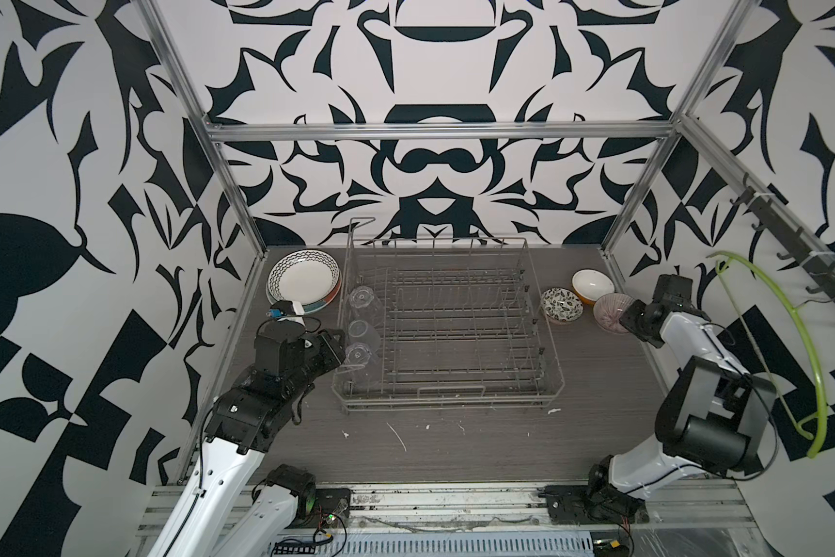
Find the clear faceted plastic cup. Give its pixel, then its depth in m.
(403, 362), 0.987 m
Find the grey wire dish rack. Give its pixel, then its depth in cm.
(434, 323), 100.0 cm
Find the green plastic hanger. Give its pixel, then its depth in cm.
(719, 265), 80.0 cm
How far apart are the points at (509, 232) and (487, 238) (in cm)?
7.8
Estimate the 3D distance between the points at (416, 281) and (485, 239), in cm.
34.2
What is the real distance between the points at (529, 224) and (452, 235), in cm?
25.9
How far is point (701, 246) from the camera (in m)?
0.869
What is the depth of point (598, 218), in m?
1.185
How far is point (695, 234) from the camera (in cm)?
89.5
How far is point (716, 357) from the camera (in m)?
0.507
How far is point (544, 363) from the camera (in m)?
0.879
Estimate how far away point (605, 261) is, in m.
1.232
